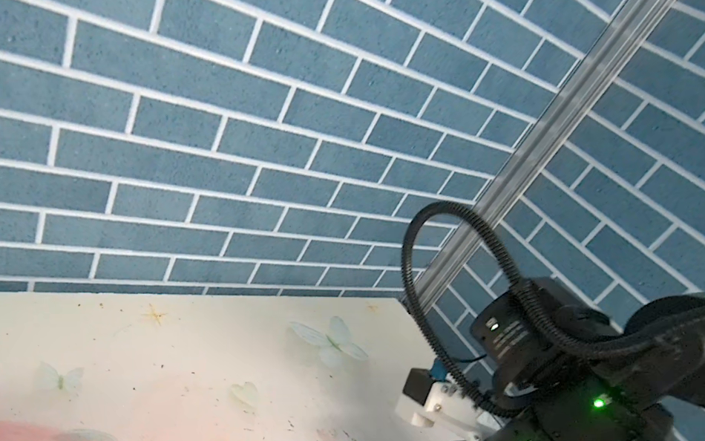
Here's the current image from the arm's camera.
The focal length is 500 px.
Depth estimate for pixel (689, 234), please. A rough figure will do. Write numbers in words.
seventy-one centimetres
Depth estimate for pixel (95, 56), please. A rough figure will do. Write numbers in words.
forty centimetres
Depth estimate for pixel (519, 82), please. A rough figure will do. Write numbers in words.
seventy-four centimetres
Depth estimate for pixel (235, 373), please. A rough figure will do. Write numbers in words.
fifty-three centimetres
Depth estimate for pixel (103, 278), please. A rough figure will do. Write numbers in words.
fifty-two centimetres
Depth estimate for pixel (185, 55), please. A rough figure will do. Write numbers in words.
forty-five centimetres
